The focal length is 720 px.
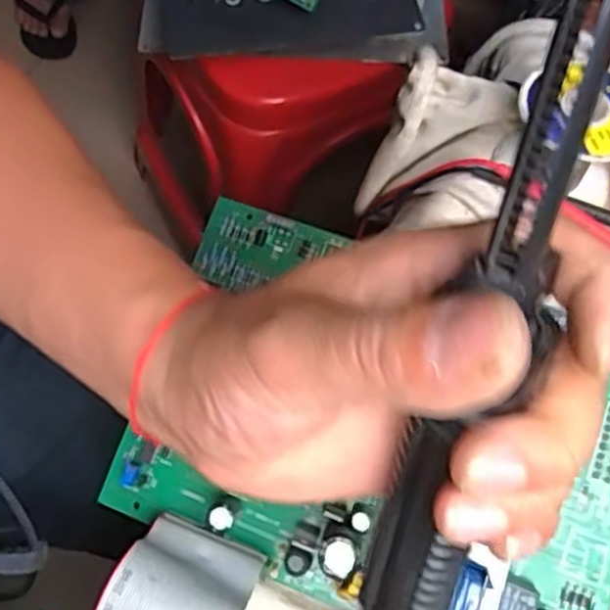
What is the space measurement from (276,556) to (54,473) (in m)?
0.206

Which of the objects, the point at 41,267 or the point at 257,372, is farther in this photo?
the point at 41,267

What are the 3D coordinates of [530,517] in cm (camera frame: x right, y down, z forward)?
(5.7, 5.3, 19.4)

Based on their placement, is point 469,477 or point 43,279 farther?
point 43,279

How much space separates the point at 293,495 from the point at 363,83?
0.539 metres

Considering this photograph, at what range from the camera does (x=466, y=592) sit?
30.4 centimetres

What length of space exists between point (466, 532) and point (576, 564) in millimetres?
170

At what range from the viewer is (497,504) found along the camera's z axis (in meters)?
0.189

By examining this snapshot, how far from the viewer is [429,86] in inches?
16.95

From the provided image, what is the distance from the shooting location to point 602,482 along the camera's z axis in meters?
0.338

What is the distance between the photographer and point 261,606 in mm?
339

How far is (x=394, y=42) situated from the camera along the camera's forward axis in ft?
2.242

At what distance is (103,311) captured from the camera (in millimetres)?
239

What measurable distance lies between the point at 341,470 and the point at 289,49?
1.706 ft

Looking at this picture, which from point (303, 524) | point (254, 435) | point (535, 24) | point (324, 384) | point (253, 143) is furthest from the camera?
point (253, 143)

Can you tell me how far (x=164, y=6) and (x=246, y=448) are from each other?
0.565 m

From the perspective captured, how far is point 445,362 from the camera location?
0.143m

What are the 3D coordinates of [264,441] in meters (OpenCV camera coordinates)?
(-0.011, 0.035, 0.196)

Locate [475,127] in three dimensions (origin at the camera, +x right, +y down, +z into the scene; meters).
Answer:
(0.103, -0.108, 0.434)

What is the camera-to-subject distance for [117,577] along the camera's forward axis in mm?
291

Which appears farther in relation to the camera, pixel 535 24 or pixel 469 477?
pixel 535 24

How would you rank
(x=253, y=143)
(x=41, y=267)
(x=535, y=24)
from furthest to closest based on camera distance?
(x=253, y=143) → (x=535, y=24) → (x=41, y=267)

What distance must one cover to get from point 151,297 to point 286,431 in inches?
2.80
